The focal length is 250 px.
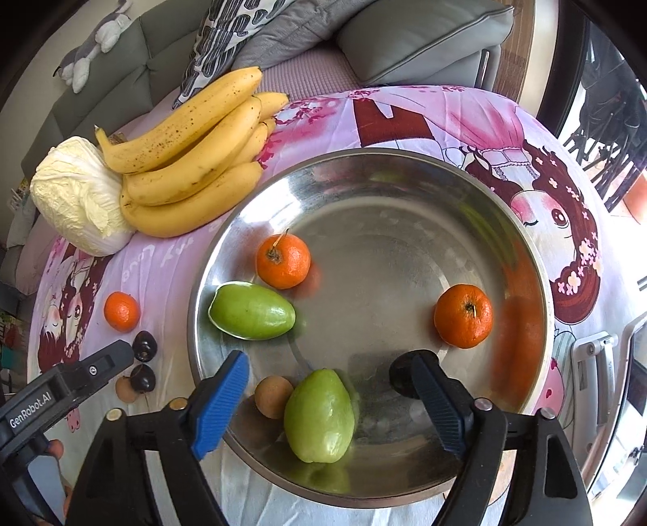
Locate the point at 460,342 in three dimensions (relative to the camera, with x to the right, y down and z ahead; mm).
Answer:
(72, 31, 119)

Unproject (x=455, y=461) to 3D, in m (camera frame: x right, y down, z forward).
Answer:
(0.068, 0.094, 0.095)

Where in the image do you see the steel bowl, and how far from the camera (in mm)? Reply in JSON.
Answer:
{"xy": [404, 161], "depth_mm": 157}

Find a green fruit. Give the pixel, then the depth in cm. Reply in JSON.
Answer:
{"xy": [319, 416], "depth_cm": 11.0}

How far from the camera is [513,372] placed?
0.11 metres

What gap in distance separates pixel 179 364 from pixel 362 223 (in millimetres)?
180

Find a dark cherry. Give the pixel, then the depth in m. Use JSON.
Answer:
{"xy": [400, 376], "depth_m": 0.124}

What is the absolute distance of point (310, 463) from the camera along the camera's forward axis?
0.12 metres

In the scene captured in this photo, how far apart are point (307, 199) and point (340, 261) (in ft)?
0.18

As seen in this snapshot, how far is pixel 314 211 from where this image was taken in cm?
18.4

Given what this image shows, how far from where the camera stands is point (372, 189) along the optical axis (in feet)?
0.58

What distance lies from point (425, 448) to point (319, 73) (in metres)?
0.50

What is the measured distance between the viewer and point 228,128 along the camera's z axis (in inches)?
6.81

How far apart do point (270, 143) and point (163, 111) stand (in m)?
0.48

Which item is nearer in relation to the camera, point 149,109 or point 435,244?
point 435,244

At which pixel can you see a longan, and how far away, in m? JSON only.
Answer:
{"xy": [274, 397], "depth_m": 0.129}

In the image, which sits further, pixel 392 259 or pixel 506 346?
pixel 392 259

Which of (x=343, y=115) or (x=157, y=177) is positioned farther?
(x=343, y=115)

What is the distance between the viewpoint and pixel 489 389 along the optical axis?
117 mm

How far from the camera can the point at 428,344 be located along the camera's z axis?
142 millimetres

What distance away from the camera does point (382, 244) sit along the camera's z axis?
0.17 metres
